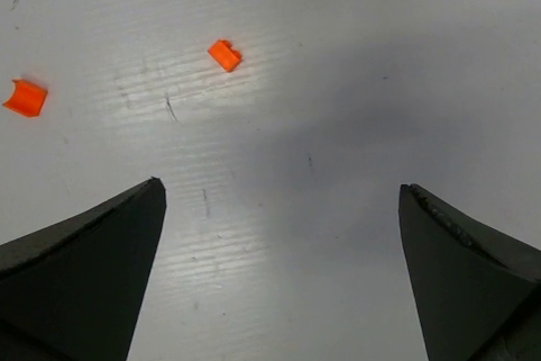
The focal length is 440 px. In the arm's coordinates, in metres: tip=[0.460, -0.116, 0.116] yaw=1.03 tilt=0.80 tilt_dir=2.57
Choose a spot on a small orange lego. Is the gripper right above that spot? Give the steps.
Small orange lego: pixel (221, 51)
Spot straight below the gripper: (284, 154)
Error right in the image ≈ -0.034 m
Error up in the image ≈ 0.057 m
Image right, in the arm's axes = (cos(yaw), sin(yaw)) = (cos(1.03), sin(1.03)) = (0.515, 0.857)
Image up, in the arm's axes = (-sin(yaw), cos(yaw)) = (-0.857, 0.515)
Move = error right × image right + error up × image up = -0.034 × (0.515, 0.857) + 0.057 × (-0.857, 0.515) = (-0.066, 0.000) m
Target = tip + move = (0.460, -0.116) + (-0.066, 0.000) = (0.394, -0.116) m
Length of the move = √((-0.066)² + 0.000²) = 0.066 m
Lined up (within 0.02 m)? 0.066 ≥ 0.02, so no
